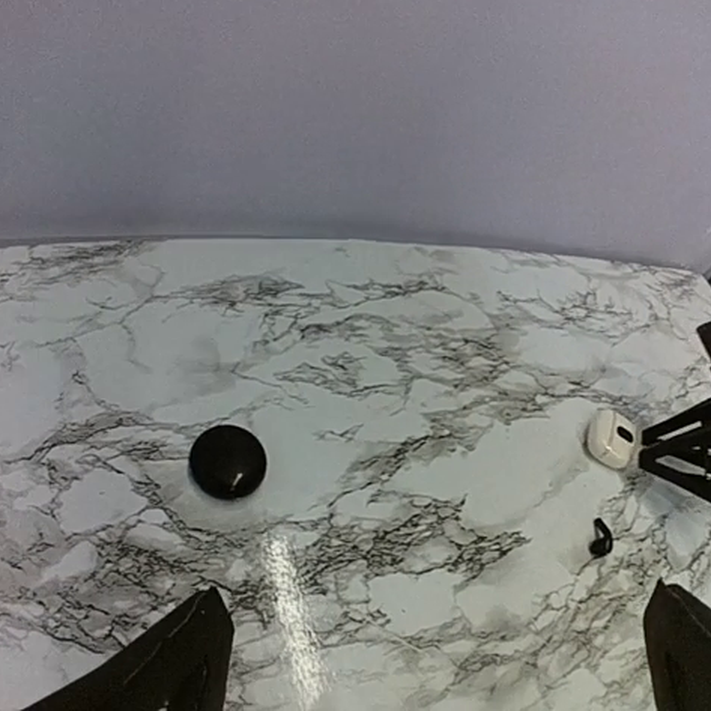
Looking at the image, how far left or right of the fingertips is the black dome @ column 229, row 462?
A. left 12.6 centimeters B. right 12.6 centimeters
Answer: A
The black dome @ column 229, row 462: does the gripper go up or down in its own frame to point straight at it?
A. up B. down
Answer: B
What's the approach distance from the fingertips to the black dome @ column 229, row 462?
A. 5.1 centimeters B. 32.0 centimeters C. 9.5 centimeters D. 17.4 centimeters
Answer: D
